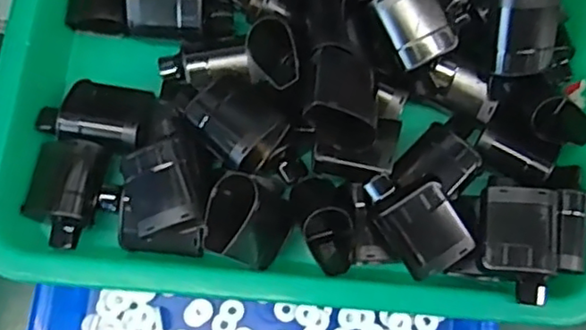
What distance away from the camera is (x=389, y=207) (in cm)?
29.2

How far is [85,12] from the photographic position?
361 millimetres

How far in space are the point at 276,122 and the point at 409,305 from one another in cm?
11.6

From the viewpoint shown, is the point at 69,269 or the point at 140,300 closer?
the point at 69,269

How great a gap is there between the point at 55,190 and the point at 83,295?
6.7cm

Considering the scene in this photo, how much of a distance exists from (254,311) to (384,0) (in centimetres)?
18.4

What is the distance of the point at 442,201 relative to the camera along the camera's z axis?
11.39 inches

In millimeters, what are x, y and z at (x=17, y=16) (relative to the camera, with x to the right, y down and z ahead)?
(-145, -78, 351)

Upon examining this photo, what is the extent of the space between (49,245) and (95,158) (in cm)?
4.9

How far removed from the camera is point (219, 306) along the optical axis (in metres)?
0.350

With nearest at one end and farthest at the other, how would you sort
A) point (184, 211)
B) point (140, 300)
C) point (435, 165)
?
point (184, 211), point (435, 165), point (140, 300)

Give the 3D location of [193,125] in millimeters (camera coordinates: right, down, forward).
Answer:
(-49, -19, 315)

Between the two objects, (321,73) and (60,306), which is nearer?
(321,73)

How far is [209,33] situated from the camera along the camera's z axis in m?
0.353

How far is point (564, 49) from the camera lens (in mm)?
339

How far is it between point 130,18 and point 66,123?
2.72 inches

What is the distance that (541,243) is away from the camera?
28.2cm

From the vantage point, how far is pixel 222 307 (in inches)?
13.76

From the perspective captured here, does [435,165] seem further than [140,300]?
No

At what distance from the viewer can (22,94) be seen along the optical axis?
0.340 metres

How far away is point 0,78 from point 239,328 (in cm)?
18.3

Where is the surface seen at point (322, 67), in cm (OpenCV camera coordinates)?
(1.5, -4.6, 29.7)

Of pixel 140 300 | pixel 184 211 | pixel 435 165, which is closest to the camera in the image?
pixel 184 211
